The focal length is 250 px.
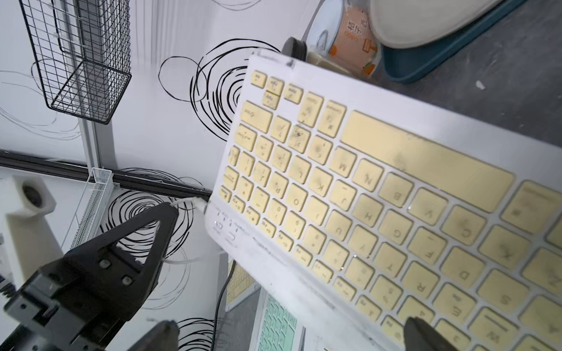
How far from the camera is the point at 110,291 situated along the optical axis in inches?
7.68

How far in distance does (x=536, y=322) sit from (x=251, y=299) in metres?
0.444

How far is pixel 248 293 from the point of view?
1.599 feet

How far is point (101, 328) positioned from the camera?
0.183 meters

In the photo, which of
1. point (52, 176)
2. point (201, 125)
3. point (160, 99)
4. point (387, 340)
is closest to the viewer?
point (387, 340)

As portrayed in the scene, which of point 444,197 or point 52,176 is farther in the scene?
point 52,176

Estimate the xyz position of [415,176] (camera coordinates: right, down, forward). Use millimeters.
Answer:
(68, 1, 122)

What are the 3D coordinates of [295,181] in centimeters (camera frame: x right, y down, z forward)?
(1.0, 0.4, 16.8)

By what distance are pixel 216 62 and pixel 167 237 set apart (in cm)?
49.8

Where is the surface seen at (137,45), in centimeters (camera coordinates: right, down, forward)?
(-31.5, -26.7, 58.1)

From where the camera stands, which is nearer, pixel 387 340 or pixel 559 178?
pixel 559 178

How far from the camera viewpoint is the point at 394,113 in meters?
0.130

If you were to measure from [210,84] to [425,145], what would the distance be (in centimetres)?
62.5

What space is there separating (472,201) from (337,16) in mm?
221

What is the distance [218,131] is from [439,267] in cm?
72.3

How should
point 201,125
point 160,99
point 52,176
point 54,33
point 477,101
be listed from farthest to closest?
point 52,176 > point 201,125 > point 160,99 > point 54,33 > point 477,101

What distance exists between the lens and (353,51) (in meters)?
0.264

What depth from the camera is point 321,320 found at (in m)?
0.154

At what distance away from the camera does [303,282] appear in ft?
0.534

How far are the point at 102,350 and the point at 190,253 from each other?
70.8cm

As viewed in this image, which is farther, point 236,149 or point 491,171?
point 236,149

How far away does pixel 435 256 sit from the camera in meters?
0.116

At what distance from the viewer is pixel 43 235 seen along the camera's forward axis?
0.680 feet
